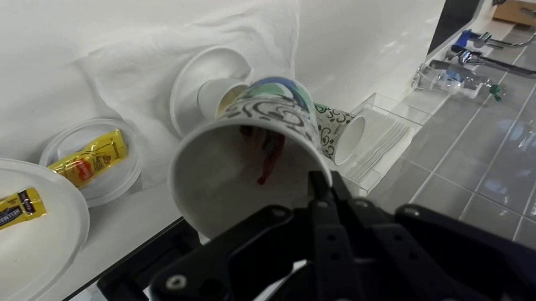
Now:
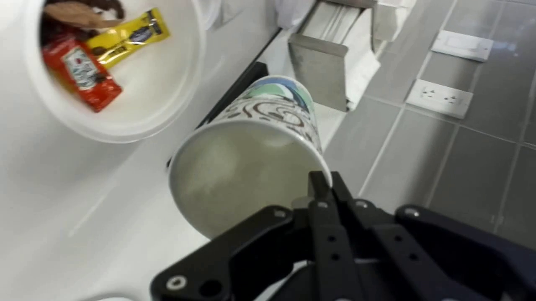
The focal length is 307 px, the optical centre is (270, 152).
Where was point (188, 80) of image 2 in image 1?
[50, 266]
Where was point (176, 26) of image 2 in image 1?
[52, 210]
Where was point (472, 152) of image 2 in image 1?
out of view
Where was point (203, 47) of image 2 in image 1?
[77, 236]
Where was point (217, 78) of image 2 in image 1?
[124, 237]
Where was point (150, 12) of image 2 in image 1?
[25, 193]
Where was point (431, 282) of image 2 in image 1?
on the gripper
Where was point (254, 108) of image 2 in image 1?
moved
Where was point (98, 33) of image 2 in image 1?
out of view
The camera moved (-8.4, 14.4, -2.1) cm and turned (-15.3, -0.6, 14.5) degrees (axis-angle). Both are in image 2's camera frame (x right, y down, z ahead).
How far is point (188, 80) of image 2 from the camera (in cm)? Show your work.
Same point in image 1: (50, 266)
Lens distortion: small
Corrected for the turn = (50, 266) rotated by (15.3, 0.6, -14.5) degrees = (94, 225)
Parallax in y = 225 - 80 = 145 px
Pixels from centre = 225 - 152 = 73 px
Depth = (focal length * move down - pixels from centre * move ahead) / parallax = (307 * 14.4 - 73 * (-2.1)) / 145 = (4420.8 - (-153.3)) / 145 = 4574.1 / 145 = 31.5 cm
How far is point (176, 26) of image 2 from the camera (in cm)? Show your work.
Same point in image 1: (52, 210)
Lens distortion: small
Corrected for the turn = (52, 210) rotated by (15.3, 0.6, -14.5) degrees = (75, 178)
Parallax in y = 178 - 26 = 152 px
Pixels from centre = 178 - 152 = 26 px
Depth = (focal length * move down - pixels from centre * move ahead) / parallax = (307 * 14.4 - 26 * (-2.1)) / 152 = (4420.8 - (-54.6)) / 152 = 4475.4 / 152 = 29.4 cm
